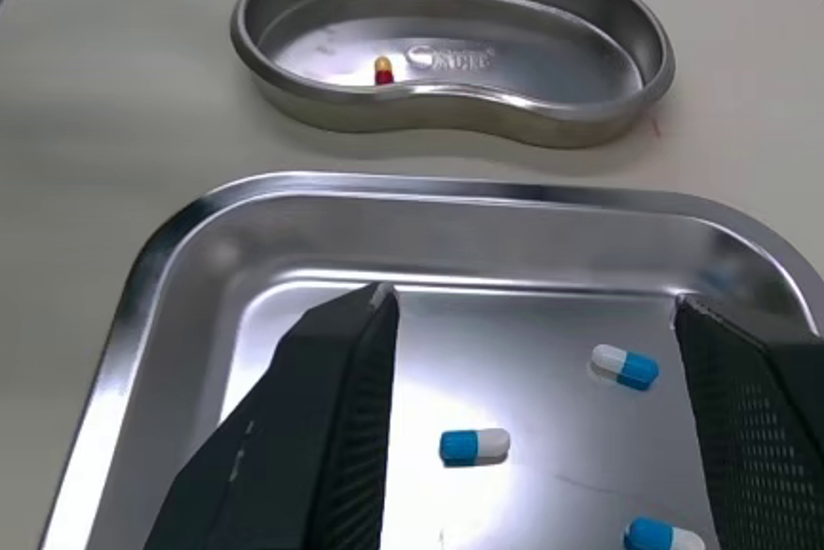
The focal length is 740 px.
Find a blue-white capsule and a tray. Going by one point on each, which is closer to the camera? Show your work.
Blue-white capsule: pixel (465, 448), depth ≈ 20.6 cm
Tray: pixel (524, 48), depth ≈ 32.8 cm
Comparison: 20.6 < 32.8
Answer: blue-white capsule
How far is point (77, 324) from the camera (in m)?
0.222
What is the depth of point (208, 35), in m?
0.313
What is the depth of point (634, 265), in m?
0.248
